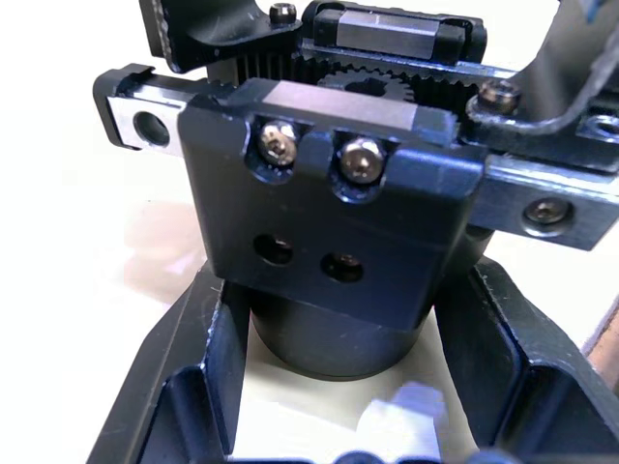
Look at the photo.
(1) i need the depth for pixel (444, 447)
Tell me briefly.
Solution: The depth is 0.081 meters.
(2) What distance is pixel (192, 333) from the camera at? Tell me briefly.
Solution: Maybe 0.062 meters.
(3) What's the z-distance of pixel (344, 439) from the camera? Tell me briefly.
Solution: About 0.082 meters from the camera.
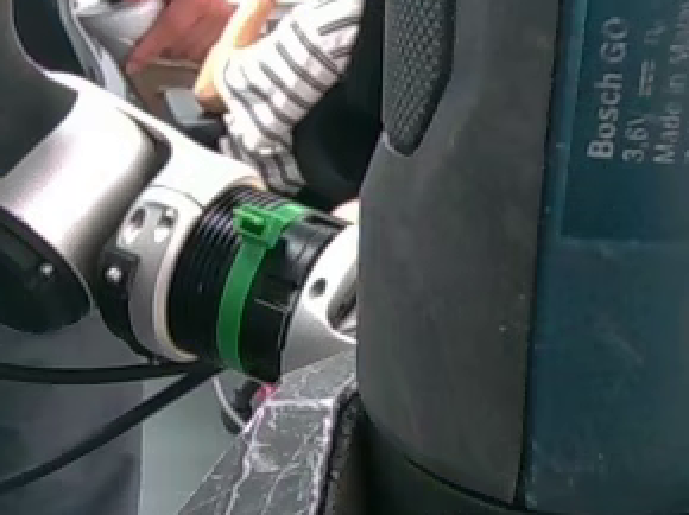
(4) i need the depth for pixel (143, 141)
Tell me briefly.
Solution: The depth is 0.278 meters.
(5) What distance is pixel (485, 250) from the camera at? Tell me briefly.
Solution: Maybe 0.062 meters.
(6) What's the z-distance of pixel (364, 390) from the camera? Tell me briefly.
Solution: About 0.076 meters from the camera.
